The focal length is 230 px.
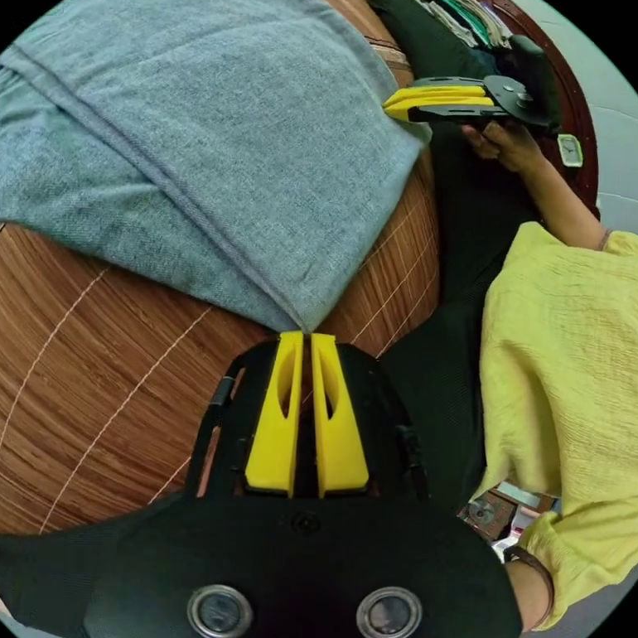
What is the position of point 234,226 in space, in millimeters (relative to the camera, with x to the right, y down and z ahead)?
(-49, -55, 128)

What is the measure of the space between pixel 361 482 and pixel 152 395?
141 millimetres

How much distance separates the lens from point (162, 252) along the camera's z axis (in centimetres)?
10.9

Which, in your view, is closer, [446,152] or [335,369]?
[335,369]

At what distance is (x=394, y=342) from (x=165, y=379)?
0.885ft

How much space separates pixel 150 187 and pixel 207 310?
3.30 inches

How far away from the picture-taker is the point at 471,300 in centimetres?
30.9

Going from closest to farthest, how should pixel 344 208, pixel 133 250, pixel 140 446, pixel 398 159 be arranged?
pixel 133 250, pixel 140 446, pixel 344 208, pixel 398 159

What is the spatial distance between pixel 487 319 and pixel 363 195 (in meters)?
0.202

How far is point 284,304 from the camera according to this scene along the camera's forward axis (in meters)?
0.158

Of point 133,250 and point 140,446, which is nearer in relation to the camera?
point 133,250

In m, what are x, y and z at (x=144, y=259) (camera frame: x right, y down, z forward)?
(-0.092, -0.034, 0.102)

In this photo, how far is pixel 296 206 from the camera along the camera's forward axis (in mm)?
152

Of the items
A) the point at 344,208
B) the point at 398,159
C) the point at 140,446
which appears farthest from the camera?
the point at 398,159

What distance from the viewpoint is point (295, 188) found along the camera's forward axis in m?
0.150

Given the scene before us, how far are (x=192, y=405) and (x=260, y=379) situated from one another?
94 millimetres

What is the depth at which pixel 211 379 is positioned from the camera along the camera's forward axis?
0.500ft

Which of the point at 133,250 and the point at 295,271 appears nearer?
the point at 133,250

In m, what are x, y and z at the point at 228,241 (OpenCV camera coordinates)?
(-0.053, -0.047, 0.130)

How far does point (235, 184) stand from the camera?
124mm

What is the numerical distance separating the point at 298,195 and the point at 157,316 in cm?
12.3

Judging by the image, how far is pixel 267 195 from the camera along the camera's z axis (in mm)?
138

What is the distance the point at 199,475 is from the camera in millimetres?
54
